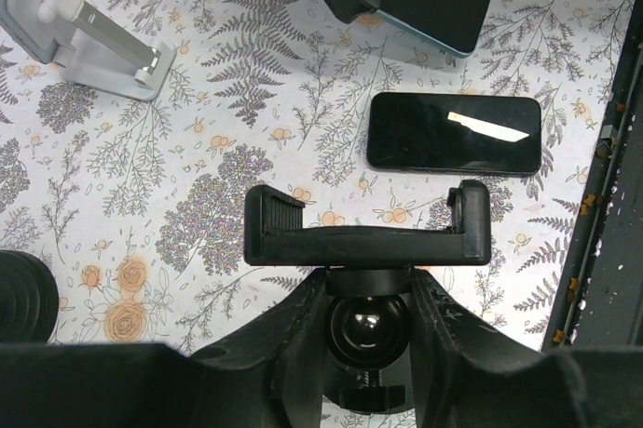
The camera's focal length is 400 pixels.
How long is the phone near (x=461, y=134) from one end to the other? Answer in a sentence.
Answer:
That's around 14.7 centimetres.
